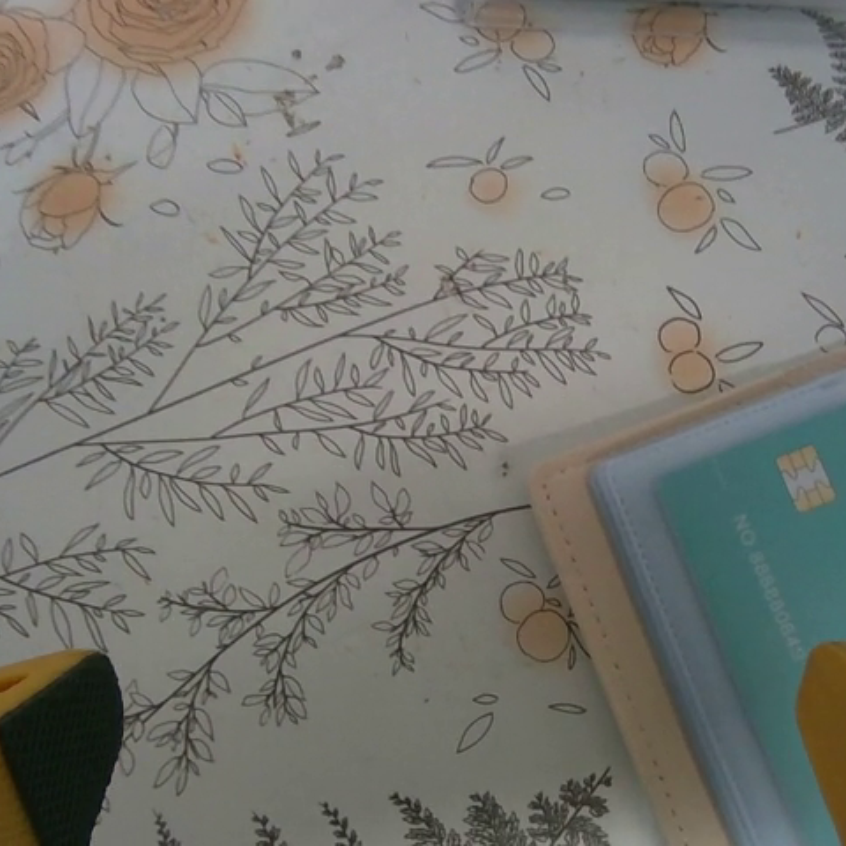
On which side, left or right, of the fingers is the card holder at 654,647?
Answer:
right
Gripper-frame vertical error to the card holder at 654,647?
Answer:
2.3 centimeters down
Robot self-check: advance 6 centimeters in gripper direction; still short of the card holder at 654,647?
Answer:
nope
